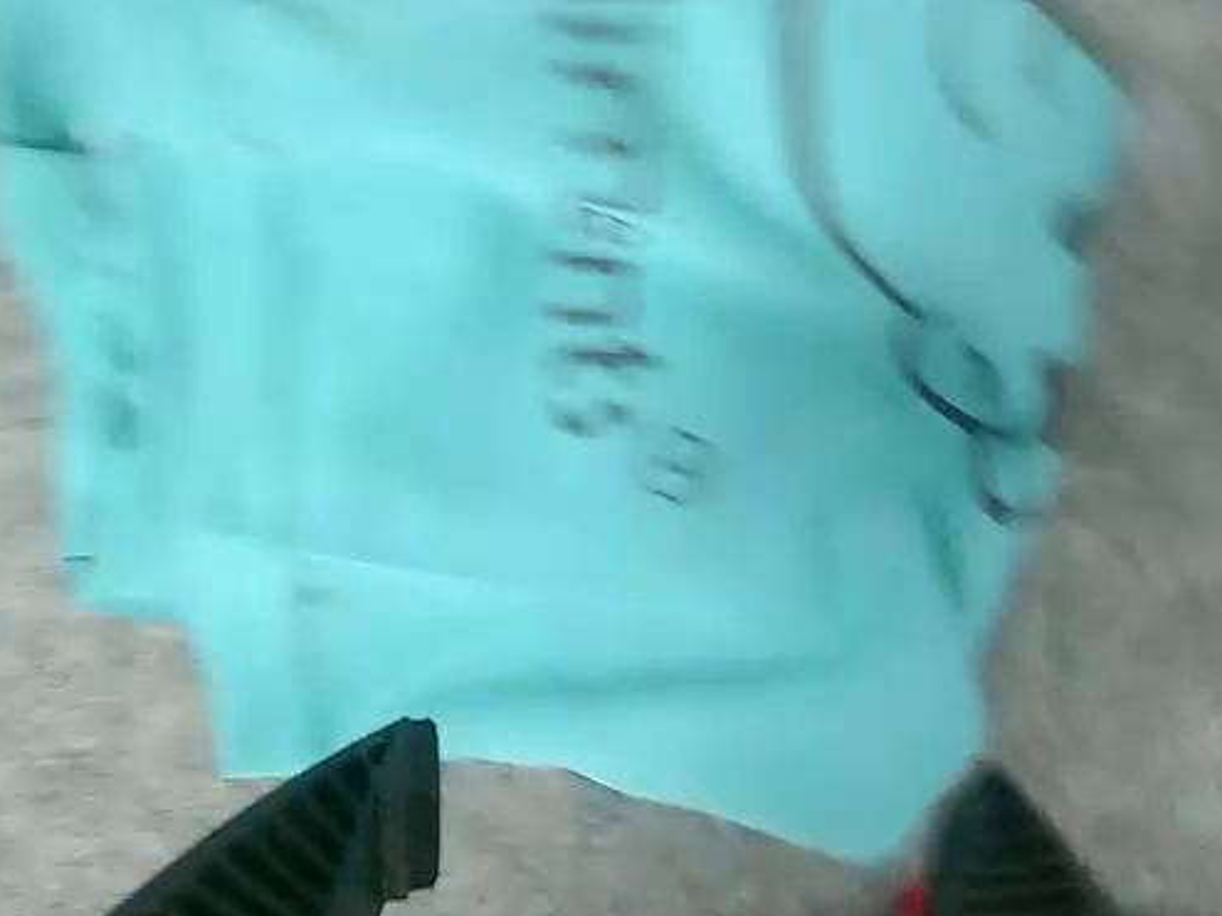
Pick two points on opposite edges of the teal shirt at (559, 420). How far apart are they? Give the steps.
Actual size ≈ 18.3 cm
Endpoints: (58, 420), (1043, 420)
Apparent size = 1043 - 58 = 985 px
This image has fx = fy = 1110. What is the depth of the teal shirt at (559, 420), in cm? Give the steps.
Depth = focal length × actual size / apparent size = 1110 × 18.3 / 985 = 20.6 cm
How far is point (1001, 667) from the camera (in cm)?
22.6
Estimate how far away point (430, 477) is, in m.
0.211
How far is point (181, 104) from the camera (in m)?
0.188
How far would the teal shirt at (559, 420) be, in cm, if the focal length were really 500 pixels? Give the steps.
Depth = focal length × actual size / apparent size = 500 × 18.3 / 985 = 9.3 cm
